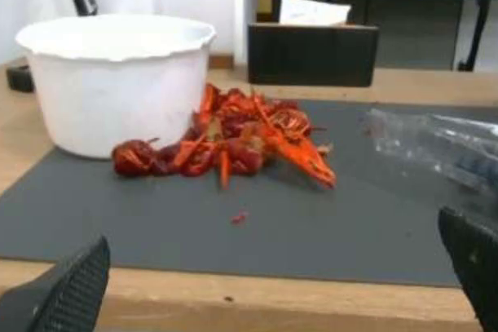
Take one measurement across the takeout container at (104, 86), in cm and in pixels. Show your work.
Actual size ≈ 18.8 cm
Edge pixels: (36, 91), (205, 79)
Size in pixels = sqrt((205 - 36)^2 + (91 - 79)^2) = 169 px
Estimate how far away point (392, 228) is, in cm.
34.2
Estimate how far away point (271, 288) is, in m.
0.284
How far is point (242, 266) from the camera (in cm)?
30.0
